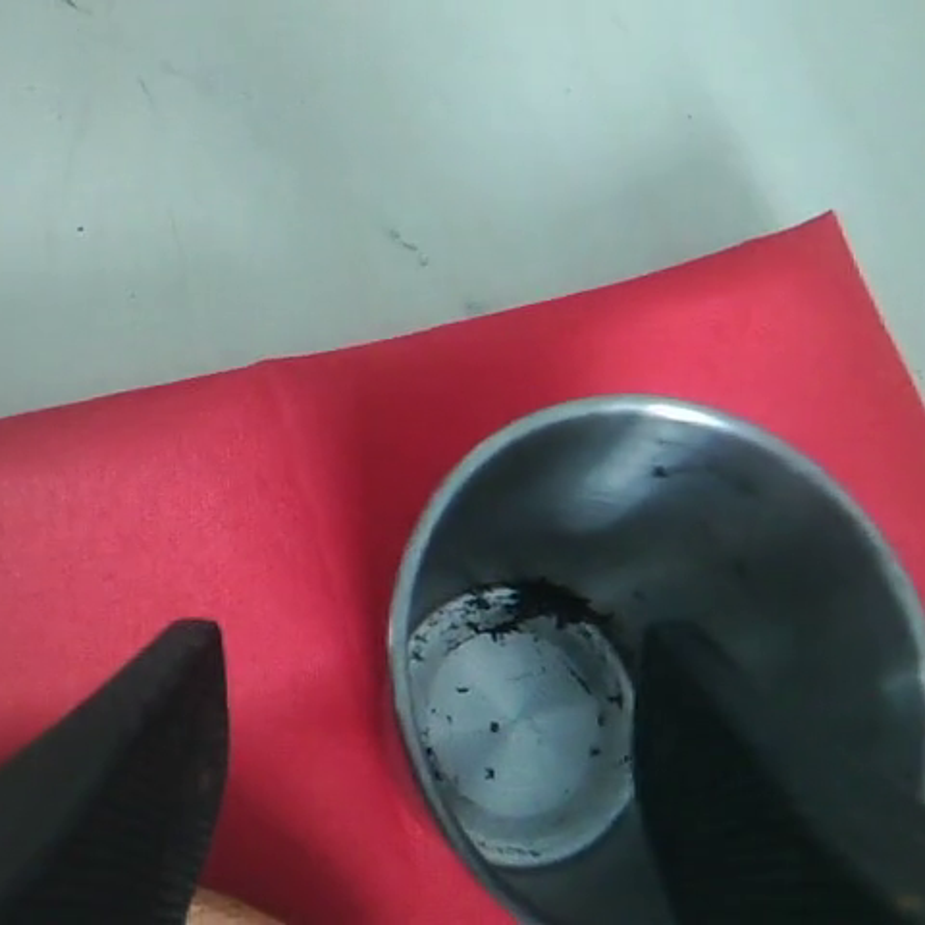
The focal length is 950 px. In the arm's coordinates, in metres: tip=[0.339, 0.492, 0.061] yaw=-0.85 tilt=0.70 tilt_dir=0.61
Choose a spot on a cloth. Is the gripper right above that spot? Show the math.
Cloth: at (0, 559)
Going straight down, the gripper lands at: (391, 716)
Error right in the image ≈ -0.077 m
Error up in the image ≈ 0.028 m
Image right, in the arm's axes = (cos(yaw), sin(yaw)) = (cos(-0.85), sin(-0.85)) = (0.660, -0.751)
Image up, in the arm's axes = (-sin(yaw), cos(yaw)) = (0.751, 0.660)
Move = error right × image right + error up × image up = -0.077 × (0.660, -0.751) + 0.028 × (0.751, 0.660) = (-0.030, 0.076) m
Goal = tip + move = (0.339, 0.492) + (-0.030, 0.076) = (0.309, 0.568) m
Length of the move = √((-0.030)² + 0.076²) = 0.082 m
Lined up (within 0.02 m)? 0.082 ≥ 0.02, so no
